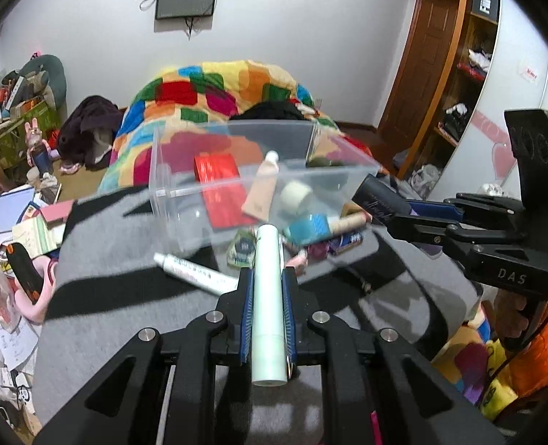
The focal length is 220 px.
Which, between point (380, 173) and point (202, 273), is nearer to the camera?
point (202, 273)

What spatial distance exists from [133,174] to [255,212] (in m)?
0.33

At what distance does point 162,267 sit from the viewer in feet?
0.60

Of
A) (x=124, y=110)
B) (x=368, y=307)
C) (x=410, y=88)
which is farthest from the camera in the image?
(x=410, y=88)

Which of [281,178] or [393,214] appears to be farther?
[281,178]

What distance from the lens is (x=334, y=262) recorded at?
8.71 inches

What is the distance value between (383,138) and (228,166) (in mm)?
2512

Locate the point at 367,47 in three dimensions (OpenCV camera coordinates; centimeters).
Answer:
(92.8, -169.3, 151.7)

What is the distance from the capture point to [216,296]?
0.17 metres

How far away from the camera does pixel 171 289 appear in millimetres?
171

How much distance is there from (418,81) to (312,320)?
2.49 metres

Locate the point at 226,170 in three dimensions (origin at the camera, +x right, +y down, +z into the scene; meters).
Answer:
(-0.062, -0.068, 0.283)

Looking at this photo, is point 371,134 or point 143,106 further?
point 371,134

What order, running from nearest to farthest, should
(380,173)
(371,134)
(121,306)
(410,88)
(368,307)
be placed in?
(121,306)
(368,307)
(380,173)
(410,88)
(371,134)

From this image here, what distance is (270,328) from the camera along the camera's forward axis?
0.09 metres

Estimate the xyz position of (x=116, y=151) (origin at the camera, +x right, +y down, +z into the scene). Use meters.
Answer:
(-0.515, -0.230, 0.568)

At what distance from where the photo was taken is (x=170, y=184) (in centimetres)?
27.5

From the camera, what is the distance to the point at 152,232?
0.21 m

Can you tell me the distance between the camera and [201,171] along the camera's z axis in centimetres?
27.2

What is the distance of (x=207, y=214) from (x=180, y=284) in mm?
66

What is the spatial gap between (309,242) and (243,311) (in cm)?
12.8

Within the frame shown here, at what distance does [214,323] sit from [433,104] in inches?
62.78

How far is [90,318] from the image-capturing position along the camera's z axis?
0.13 metres
